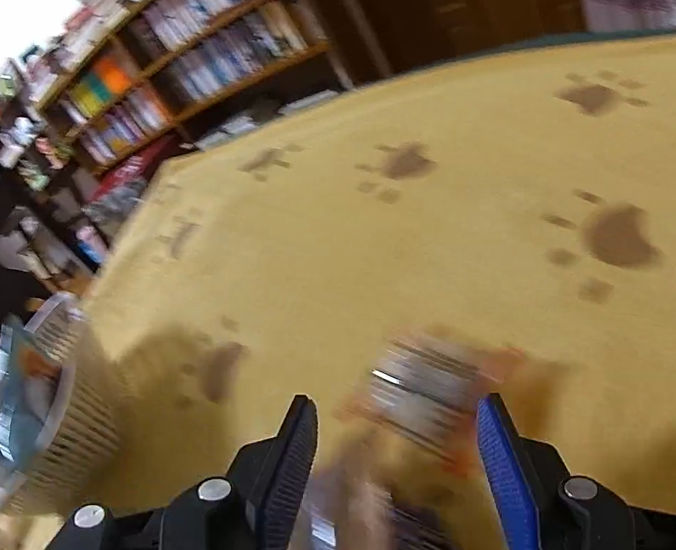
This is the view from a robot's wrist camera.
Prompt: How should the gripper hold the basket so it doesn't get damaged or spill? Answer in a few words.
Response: Grip the rim gently, keep it upright.

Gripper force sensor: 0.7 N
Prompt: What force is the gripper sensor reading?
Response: The gripper force sensor reads 0.7 N.

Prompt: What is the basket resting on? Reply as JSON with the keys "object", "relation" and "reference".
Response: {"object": "basket", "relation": "on", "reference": "yellow cloth with paw prints"}

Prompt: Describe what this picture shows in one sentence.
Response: A blurry, tilted view past two gripper fingers shows some shiny packets and a basket on a yellow cloth with brown paw prints, with bookshelves in the background.

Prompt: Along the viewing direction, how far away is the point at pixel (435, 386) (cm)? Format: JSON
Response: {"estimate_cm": 16.5}

